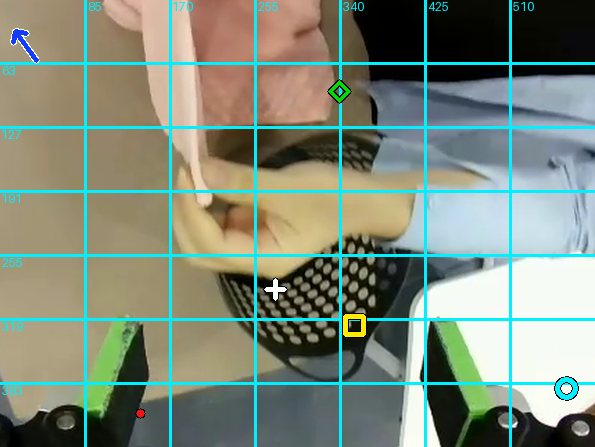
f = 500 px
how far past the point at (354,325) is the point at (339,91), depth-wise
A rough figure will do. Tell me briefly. Looks like 5 in.
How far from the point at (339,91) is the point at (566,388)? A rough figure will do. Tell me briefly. Looks like 42 in.
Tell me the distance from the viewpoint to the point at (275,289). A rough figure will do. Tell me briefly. Roughly 24 in from the viewpoint.
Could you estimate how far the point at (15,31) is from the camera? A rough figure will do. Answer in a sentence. I'd estimate 20 in.
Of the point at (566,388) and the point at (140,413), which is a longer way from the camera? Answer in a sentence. The point at (140,413) is the farther one.
